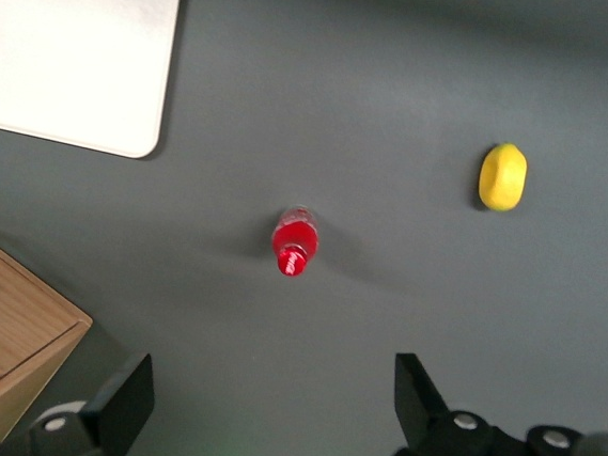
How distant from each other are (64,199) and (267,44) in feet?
1.179

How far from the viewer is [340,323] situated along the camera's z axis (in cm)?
61.3

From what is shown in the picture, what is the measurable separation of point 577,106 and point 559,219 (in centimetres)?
15.3

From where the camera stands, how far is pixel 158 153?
56.3cm

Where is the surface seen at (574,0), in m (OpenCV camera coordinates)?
(0.342, -0.288, 0.519)

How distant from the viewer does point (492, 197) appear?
0.530m

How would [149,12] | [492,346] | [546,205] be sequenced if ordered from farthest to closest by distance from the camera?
[492,346], [546,205], [149,12]

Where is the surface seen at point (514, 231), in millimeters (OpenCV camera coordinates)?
(294, 4, 581)

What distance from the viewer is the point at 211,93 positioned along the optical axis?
0.546m

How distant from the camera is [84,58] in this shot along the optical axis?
536mm

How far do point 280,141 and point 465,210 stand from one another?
27.3 cm

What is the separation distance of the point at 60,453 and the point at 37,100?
1.972 ft

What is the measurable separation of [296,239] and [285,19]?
0.299 m

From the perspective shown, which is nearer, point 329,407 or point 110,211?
point 110,211

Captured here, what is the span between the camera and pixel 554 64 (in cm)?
53.5

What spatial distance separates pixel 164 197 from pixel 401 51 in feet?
1.235

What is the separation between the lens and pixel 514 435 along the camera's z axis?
64.8cm

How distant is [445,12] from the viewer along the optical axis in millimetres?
523

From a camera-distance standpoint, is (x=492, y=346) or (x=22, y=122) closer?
(x=22, y=122)

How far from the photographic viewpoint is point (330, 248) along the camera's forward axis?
589 millimetres

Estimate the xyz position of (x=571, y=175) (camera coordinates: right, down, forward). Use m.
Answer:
(0.364, -0.072, 0.564)

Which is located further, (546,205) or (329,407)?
(329,407)

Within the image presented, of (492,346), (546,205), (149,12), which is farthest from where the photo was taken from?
(492,346)
